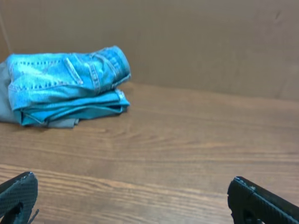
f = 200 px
Question: Between the spot at (45, 205) and the spot at (183, 139), what's the distance? Use inches.
Answer: 10.3 inches.

Question: Between the spot at (207, 144) and the jeans near (68, 84), what's the distance? Use inches.
Answer: 11.5 inches.

Question: Between the spot at (287, 44) and the spot at (25, 212), what's the distance? Use inches.
Answer: 25.9 inches.

Question: Between the spot at (129, 16) and the spot at (53, 158), what's the distance? Use inches.
Answer: 15.6 inches.

Question: Find the depth of the jeans near (68, 84). Use inches.
Answer: 14.9 inches.

Question: Of the spot at (207, 144) and the spot at (129, 16), which sits deeper in the scene?
Answer: The spot at (129, 16).

